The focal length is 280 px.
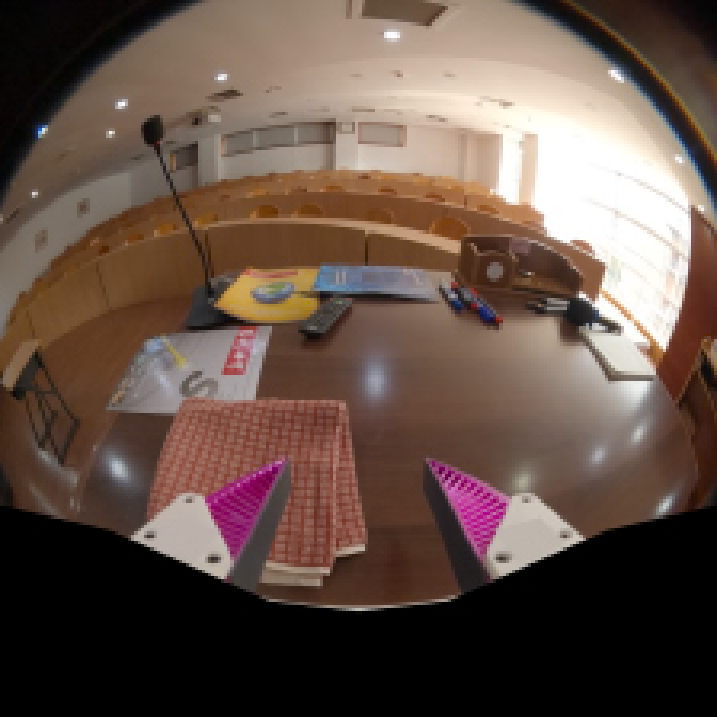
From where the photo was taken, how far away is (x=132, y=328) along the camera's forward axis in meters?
2.209

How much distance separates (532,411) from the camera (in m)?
0.347

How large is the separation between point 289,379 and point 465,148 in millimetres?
8142

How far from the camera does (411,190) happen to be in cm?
352.0

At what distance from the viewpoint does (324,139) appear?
217.28 inches

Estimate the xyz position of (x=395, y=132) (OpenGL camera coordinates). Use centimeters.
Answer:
(92.6, 571.8, -534.4)

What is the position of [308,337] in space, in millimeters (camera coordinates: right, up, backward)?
(-86, 34, -475)

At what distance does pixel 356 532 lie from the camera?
21.6 centimetres

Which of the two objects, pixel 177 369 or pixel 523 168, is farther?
pixel 523 168

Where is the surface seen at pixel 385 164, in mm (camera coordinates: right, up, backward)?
(683, 4911, -5889)

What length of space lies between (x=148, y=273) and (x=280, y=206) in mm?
1878

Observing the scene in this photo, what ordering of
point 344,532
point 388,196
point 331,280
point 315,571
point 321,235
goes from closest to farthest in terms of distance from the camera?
point 315,571
point 344,532
point 331,280
point 321,235
point 388,196

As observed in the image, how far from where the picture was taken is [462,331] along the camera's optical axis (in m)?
0.510

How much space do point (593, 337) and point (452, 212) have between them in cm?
252.3

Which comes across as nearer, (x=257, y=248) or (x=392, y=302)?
(x=392, y=302)

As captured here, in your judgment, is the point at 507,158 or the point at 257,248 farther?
the point at 507,158

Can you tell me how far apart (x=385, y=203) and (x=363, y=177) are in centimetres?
231.2

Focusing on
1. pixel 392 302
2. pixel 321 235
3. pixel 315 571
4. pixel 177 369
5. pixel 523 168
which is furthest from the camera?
pixel 523 168

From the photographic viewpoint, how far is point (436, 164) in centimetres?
586.7

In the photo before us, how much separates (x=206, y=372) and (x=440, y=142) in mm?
7961

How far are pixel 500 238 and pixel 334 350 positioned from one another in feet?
1.959

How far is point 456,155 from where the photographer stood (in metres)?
5.666

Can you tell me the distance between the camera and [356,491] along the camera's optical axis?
248 mm
